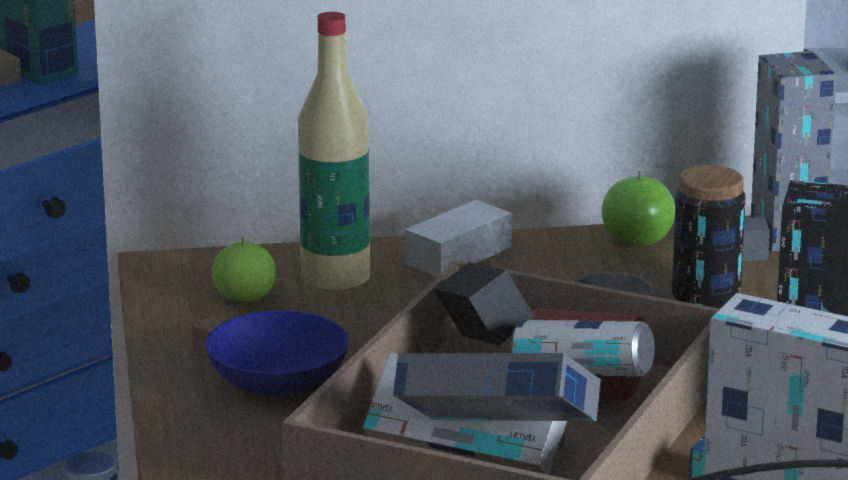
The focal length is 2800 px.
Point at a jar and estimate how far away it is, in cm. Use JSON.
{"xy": [708, 235], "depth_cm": 295.9}
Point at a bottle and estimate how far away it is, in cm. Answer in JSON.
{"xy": [333, 169], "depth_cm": 299.2}
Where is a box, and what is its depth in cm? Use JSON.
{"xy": [497, 386], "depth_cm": 255.5}
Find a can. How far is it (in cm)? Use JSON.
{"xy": [590, 344], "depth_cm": 270.9}
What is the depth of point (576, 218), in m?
3.299
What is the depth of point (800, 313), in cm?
227.1
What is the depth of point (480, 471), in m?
2.534
